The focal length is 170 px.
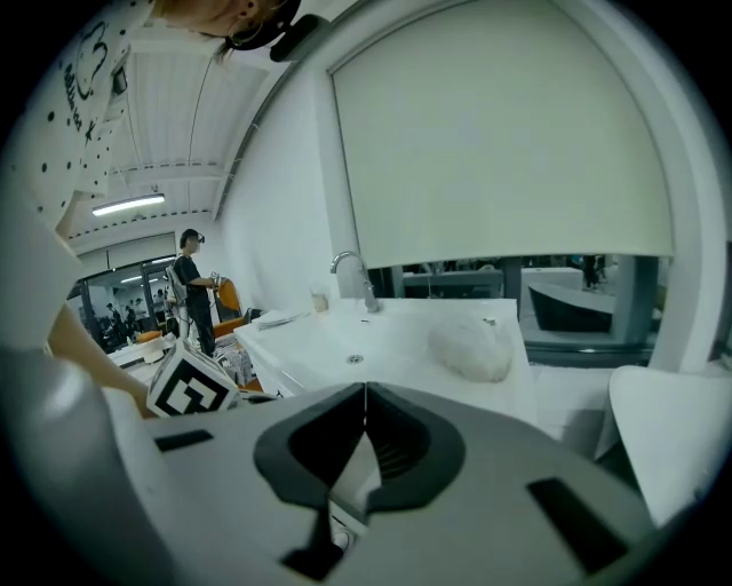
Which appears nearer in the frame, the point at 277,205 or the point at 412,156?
the point at 412,156

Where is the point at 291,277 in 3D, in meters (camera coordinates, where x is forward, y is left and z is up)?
(1.204, 0.572, 0.137)

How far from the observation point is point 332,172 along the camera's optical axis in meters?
0.840

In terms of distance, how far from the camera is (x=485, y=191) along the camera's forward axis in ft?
1.752

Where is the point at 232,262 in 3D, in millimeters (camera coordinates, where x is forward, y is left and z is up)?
(2400, 2249, 556)

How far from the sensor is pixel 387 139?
0.698 meters

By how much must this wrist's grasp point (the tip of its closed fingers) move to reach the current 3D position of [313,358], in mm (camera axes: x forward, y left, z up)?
(406, 166, -144)

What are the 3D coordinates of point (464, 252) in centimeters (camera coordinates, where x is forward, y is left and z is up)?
(65.0, -39.7, 18.2)

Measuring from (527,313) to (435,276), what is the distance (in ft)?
3.063

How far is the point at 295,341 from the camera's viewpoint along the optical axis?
0.645m

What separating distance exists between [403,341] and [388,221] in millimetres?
619

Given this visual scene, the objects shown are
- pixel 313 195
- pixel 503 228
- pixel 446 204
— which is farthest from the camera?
pixel 313 195

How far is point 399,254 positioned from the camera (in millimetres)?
839

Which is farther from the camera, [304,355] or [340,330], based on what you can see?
[340,330]

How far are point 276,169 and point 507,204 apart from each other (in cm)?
148.4

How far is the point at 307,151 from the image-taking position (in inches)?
32.26

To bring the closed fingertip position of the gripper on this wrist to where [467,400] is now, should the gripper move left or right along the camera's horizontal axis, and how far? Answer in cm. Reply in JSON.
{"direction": "right", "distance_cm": 15.4}

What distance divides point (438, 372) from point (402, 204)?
745mm

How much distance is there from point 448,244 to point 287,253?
104.9cm

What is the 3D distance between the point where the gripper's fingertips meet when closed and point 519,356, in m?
0.315

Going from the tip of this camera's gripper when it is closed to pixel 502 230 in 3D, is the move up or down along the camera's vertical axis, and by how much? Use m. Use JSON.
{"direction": "up", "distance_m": 0.302}

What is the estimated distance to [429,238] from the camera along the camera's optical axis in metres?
0.728

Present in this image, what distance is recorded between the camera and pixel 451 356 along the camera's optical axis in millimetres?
294

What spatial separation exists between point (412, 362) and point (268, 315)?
70.9 centimetres

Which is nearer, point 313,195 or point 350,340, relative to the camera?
point 350,340

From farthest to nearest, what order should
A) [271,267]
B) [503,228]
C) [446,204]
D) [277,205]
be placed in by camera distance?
[271,267], [277,205], [446,204], [503,228]

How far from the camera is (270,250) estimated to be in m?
1.338
